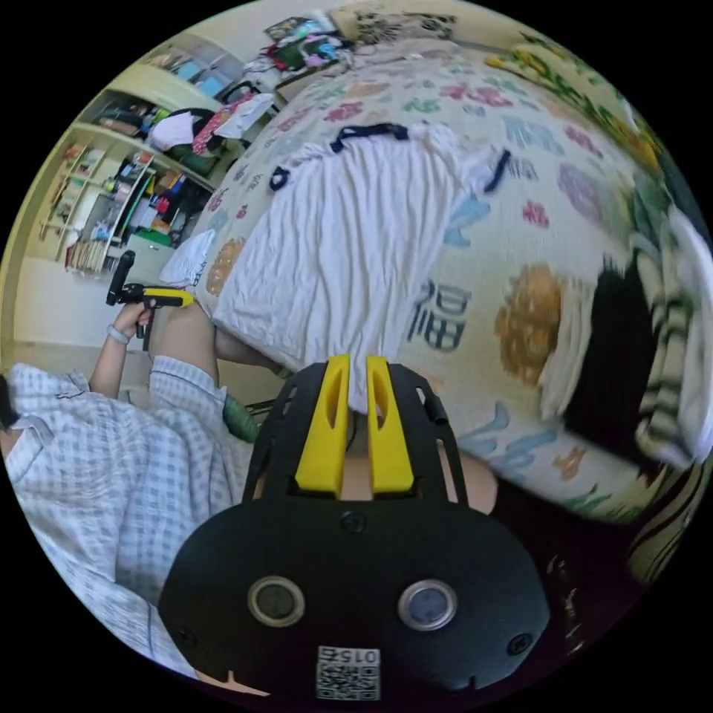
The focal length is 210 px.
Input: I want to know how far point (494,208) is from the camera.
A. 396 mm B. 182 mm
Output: B. 182 mm
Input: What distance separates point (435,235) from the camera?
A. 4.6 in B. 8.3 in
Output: B. 8.3 in
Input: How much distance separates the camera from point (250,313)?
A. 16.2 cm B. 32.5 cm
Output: B. 32.5 cm
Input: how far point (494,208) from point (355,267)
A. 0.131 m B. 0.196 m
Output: B. 0.196 m
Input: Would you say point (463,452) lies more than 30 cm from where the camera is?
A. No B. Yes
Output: A. No
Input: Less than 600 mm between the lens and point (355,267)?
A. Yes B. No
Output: A. Yes
